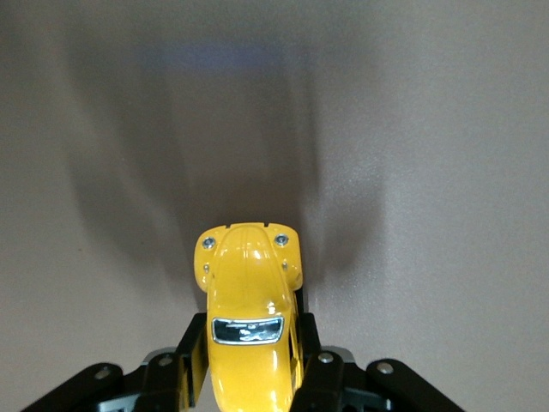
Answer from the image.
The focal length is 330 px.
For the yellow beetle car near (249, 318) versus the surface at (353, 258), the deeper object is the surface at (353, 258).
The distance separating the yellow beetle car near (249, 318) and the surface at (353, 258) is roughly 5.8 cm.
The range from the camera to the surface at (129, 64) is 13.6 cm.
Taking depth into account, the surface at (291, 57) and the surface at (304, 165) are 4.4 cm apart.
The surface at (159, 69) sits 13.6 cm from the camera.
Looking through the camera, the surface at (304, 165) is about 14.5 cm away.
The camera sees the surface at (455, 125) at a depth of 13.5 cm.
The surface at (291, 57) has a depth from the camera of 13.2 cm.
